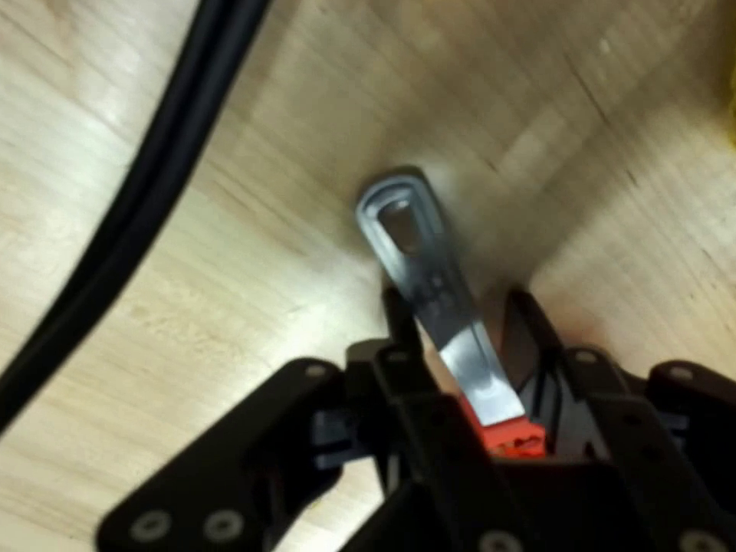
Operator: I want to know how far the metal handle seen at (476, 376) is from the point at (726, 172). Report lengths in cm. Just the number.
Robot: 8.6
Operator: Distance, the point at (627, 337) to the point at (76, 511), in cm? Just the number.
Robot: 22.8
Operator: is the point at (726, 172) more distant from the lens than the point at (627, 337)
Robot: No
